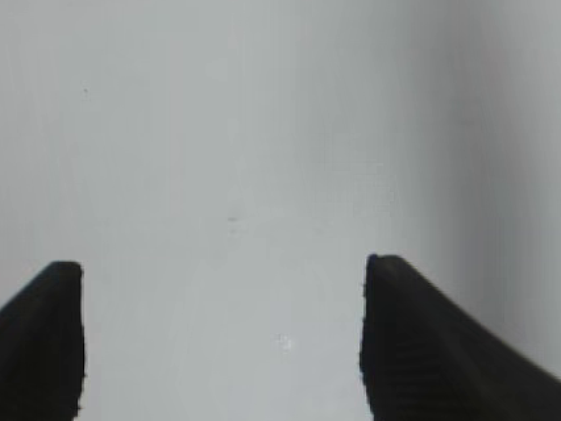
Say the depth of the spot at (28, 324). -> 9.1 centimeters
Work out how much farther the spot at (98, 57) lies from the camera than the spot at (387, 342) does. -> 32.3 centimeters
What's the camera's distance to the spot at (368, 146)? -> 40.5 centimeters
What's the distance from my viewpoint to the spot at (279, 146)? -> 41.3 centimeters
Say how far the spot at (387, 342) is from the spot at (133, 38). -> 36.6 centimeters
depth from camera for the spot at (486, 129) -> 39.5 centimeters
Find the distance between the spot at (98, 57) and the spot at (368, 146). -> 19.3 centimeters
